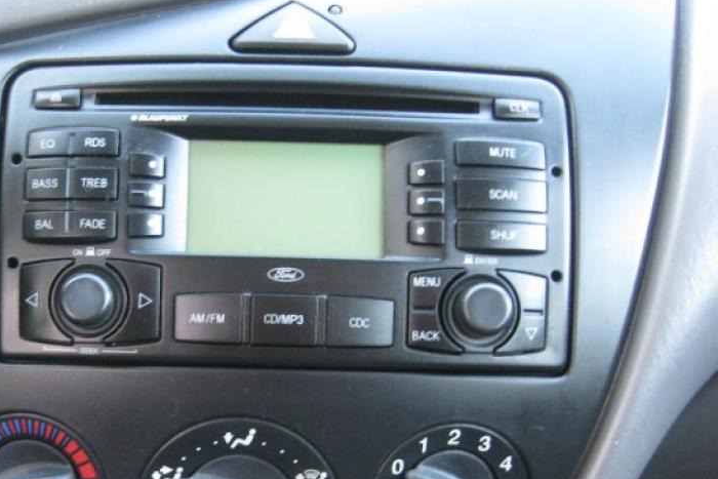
[request] Let me know the depth of the cd slot located at (286,100). [mm]
[reply] 478 millimetres.
[request] Give me the range from the camera to the green backlit screen located at (285,199). [mm]
[reply] 474 millimetres.
[request] The cd slot located at (286,100) and the surface at (543,302): distance? [mm]
[reply] 104 millimetres.
[request] depth from camera for the blaupunkt car radio located at (285,215)
[mm]
[reply] 473 millimetres.
[request] From where this photo was taken, how far away is the surface at (104,251)? [mm]
[reply] 468 millimetres.
[request] Give me the range from the camera to the surface at (450,273). [mm]
[reply] 468 millimetres.
